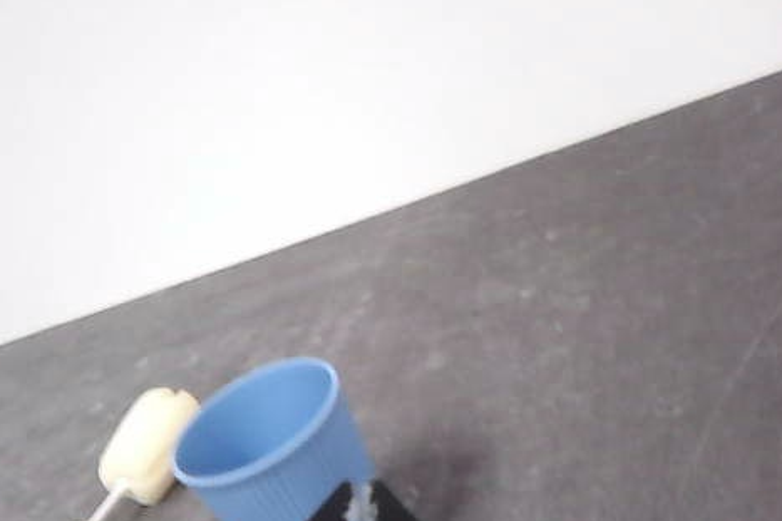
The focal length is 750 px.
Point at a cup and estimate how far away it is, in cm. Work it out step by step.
Position in the image: (245, 473)
Endpoints: (209, 505), (342, 395)
Span in pixels = sqrt((342 - 209)^2 + (505 - 395)^2) = 173 px
True span ≈ 7.1 cm
Depth = focal length * true span / span in pixels = 750 * 7.1 / 173 = 30.8 cm
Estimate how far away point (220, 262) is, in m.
0.888
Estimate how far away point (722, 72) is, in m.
0.672
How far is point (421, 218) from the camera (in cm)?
75.1
